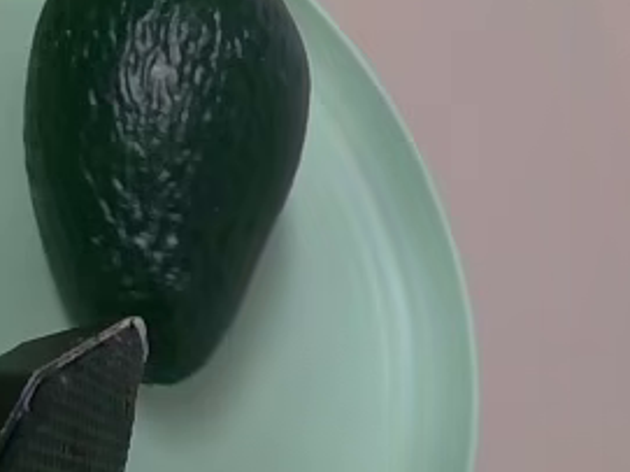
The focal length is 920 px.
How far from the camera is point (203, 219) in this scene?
16.3 centimetres

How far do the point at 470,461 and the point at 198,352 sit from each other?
0.09 meters

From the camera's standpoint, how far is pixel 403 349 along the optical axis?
0.24m

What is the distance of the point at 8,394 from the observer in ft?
0.24

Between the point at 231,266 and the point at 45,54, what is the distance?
1.96 inches

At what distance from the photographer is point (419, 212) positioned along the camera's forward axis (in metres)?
0.26

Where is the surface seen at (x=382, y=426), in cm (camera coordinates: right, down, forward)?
(1.7, 4.8, 22.9)

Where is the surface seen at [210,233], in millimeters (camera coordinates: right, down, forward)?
(-18, 0, 165)

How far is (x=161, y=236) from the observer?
159mm

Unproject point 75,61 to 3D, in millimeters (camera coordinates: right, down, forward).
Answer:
(-41, -30, 162)

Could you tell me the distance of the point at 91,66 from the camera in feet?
0.53

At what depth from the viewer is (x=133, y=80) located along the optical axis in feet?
0.53

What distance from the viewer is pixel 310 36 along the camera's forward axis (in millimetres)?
255

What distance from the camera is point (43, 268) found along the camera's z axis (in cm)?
18.4
